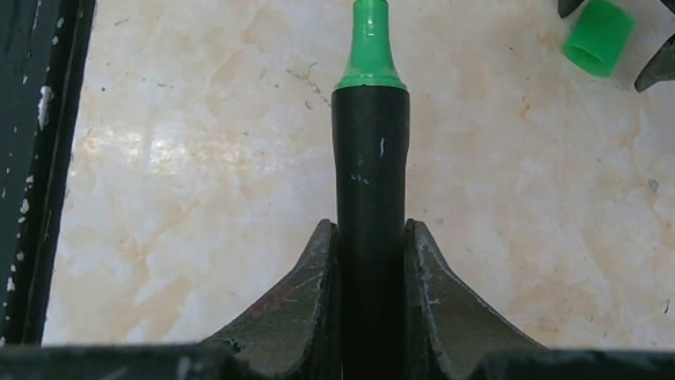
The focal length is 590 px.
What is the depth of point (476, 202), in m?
0.27
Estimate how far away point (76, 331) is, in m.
0.23
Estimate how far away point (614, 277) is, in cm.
27.7
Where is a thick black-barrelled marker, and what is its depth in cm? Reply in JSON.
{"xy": [367, 98], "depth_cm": 11.5}
